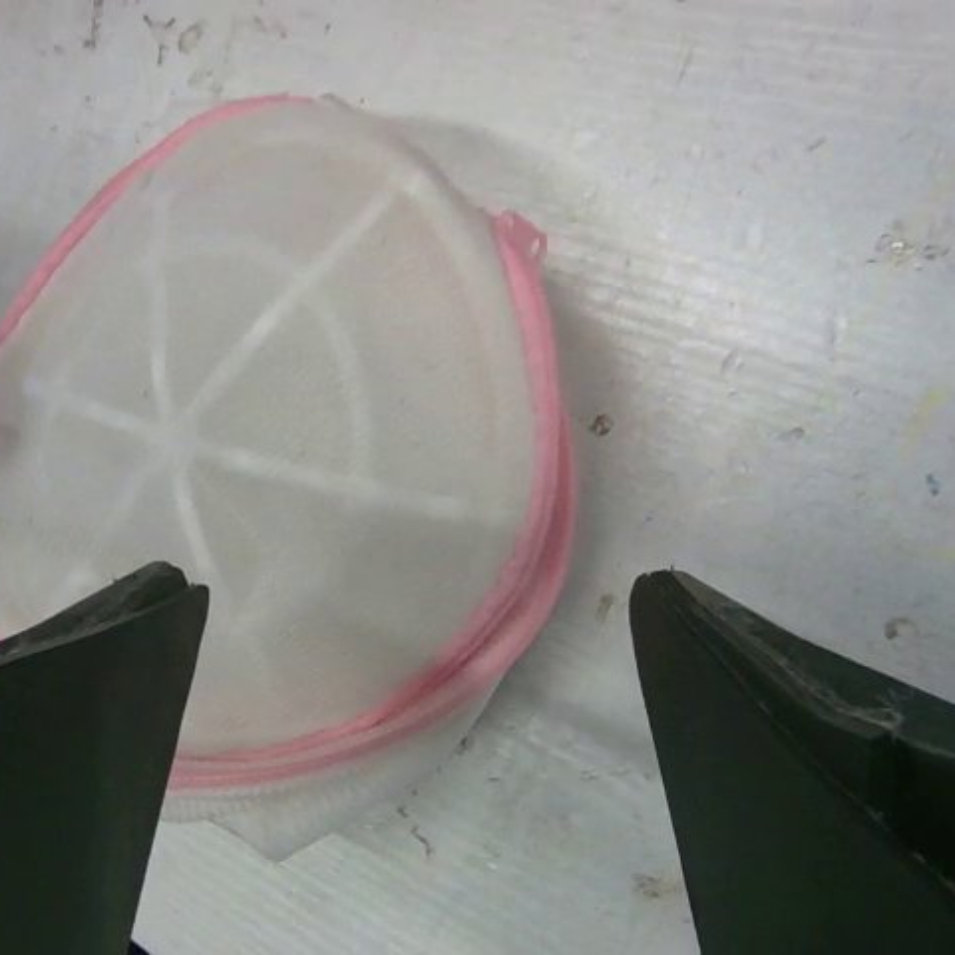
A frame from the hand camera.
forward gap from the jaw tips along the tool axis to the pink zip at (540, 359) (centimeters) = 5
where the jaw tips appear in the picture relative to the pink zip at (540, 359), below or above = below
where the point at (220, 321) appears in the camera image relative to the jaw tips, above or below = above
